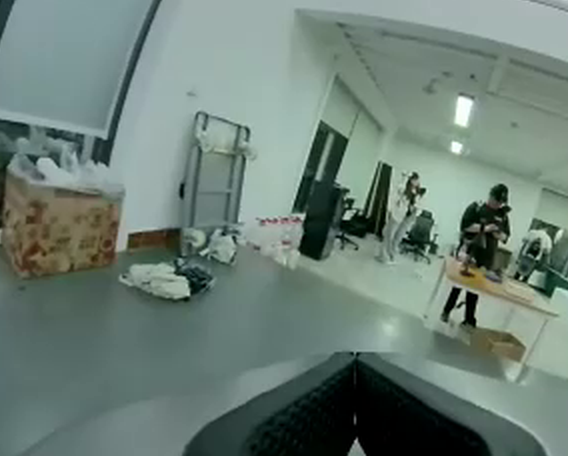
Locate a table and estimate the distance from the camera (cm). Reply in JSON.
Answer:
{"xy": [503, 295], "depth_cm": 197.4}

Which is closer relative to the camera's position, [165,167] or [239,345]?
[239,345]

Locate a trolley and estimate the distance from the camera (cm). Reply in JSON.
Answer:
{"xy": [217, 167], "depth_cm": 248.2}

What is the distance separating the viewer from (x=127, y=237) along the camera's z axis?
212.4 centimetres

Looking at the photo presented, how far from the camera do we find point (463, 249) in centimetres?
271.8

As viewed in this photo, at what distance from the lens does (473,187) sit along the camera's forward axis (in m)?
5.143

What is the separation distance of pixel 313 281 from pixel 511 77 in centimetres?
301.7

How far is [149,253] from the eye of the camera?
224.4 cm

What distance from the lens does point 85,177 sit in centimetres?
159.2

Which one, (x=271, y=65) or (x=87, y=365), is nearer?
(x=87, y=365)

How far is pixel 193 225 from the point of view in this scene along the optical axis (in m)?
2.390

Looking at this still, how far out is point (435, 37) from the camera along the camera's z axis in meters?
2.051

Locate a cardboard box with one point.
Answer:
(63, 227)

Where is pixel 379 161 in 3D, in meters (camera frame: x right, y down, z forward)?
(2.026, -1.454, 6.208)

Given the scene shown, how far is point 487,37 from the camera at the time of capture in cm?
170.6

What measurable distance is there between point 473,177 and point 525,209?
122.4 cm

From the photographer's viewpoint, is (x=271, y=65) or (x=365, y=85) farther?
(x=365, y=85)

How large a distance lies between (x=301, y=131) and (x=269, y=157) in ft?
2.146

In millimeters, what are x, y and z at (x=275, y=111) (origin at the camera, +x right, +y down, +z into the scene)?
(-117, -1172, 2947)

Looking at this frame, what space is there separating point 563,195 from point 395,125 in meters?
3.771
